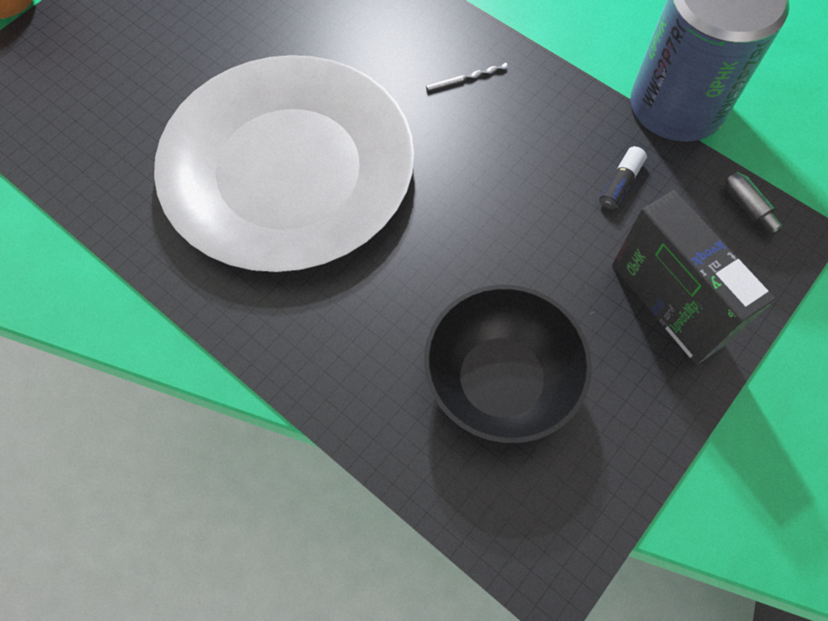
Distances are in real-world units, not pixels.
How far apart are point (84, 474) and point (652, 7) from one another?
3.894 ft

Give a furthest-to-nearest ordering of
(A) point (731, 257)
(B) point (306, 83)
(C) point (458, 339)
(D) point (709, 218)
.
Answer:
(B) point (306, 83)
(D) point (709, 218)
(C) point (458, 339)
(A) point (731, 257)

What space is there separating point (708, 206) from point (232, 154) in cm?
35.2

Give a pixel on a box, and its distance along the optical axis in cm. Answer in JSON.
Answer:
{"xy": [689, 277], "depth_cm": 43.3}

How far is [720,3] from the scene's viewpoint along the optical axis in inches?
18.05

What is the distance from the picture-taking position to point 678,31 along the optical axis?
0.469m

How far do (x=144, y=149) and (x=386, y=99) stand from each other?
7.36 inches

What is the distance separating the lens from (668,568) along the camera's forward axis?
17.76 inches

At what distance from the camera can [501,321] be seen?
480mm

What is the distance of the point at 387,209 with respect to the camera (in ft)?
1.666

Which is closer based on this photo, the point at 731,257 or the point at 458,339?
the point at 731,257

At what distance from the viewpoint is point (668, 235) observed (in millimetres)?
431

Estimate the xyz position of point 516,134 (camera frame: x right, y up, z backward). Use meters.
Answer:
(0.078, 0.134, -0.553)

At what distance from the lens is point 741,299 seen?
0.415 meters

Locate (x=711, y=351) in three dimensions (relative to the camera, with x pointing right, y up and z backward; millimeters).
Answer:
(186, -26, -454)

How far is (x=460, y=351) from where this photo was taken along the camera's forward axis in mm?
476

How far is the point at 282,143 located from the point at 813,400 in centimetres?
40.9

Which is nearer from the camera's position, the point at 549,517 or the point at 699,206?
the point at 549,517
